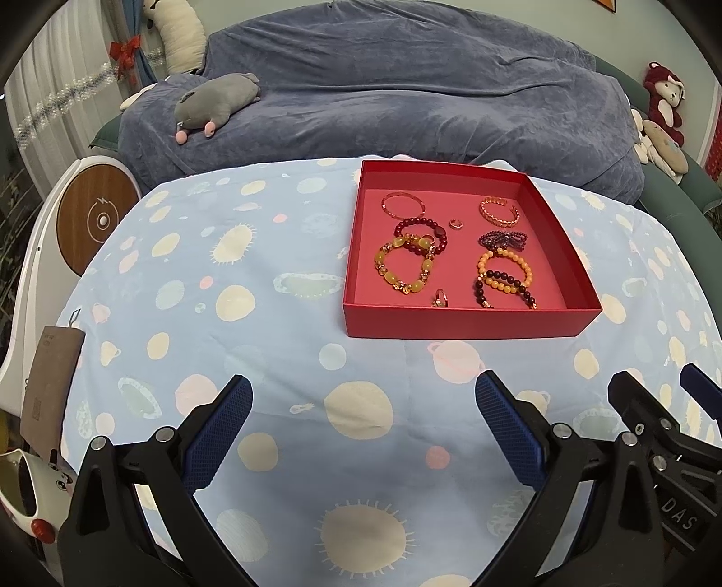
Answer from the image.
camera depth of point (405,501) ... 159 millimetres.
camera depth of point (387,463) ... 178 millimetres.
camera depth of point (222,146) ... 792 millimetres.
